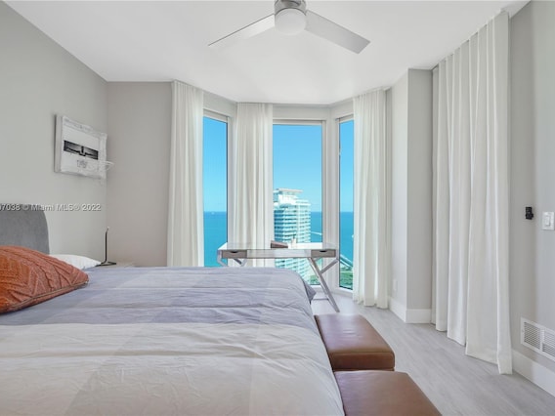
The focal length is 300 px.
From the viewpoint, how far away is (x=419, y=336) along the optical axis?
2.70 m

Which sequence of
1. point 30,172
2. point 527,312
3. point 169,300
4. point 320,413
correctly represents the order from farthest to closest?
point 30,172 > point 527,312 > point 169,300 > point 320,413

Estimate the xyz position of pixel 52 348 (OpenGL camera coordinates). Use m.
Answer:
(-0.63, -0.39, -0.87)

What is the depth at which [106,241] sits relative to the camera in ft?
11.0

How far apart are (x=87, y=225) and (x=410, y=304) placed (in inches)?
132

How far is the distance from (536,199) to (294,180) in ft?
9.17

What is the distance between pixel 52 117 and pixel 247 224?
2213 millimetres

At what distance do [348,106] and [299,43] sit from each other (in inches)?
65.0

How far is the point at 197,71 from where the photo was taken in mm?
3090

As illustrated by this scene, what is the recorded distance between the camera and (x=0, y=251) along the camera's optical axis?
1.37 metres

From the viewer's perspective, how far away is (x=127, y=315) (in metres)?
1.15

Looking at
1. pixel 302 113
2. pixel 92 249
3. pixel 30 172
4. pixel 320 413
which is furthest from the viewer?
pixel 302 113

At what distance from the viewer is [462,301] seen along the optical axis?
8.03ft

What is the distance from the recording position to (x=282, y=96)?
3.70 metres

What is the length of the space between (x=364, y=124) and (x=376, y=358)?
2.88 m

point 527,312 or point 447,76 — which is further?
point 447,76

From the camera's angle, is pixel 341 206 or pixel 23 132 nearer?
pixel 23 132

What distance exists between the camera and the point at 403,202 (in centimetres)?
318

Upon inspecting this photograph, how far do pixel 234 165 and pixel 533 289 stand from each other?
10.7ft

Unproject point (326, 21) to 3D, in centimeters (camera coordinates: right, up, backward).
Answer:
(29, 108, -174)

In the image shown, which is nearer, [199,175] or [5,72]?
[5,72]

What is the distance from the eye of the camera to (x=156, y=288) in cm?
155

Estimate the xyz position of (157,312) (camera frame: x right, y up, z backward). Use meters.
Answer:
(-0.46, -0.40, -1.18)
